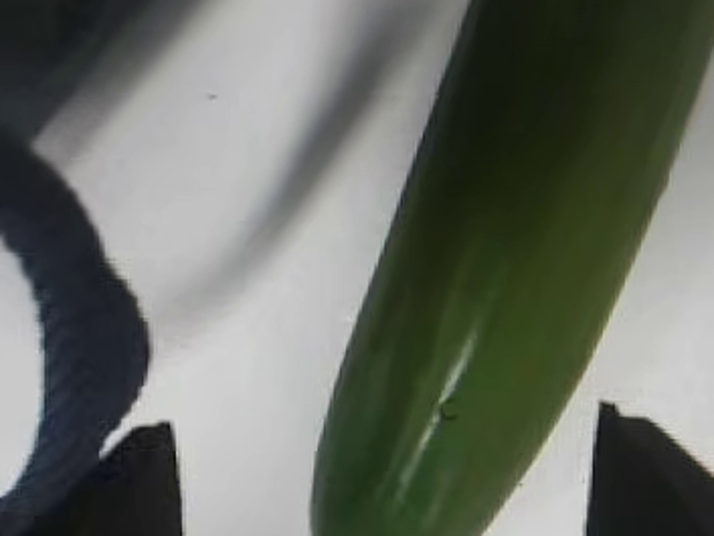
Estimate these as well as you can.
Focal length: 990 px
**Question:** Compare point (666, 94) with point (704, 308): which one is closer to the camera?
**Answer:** Point (666, 94).

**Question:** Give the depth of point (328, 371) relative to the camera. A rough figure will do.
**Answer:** Roughly 234 mm.

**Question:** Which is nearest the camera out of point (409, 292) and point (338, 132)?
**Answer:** Point (409, 292).

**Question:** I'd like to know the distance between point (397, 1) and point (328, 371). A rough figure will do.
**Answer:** Roughly 85 mm.

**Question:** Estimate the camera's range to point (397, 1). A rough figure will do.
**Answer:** Roughly 212 mm.

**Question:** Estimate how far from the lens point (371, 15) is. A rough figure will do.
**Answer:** Roughly 214 mm.

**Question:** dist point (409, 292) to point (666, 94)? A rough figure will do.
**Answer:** Roughly 59 mm.

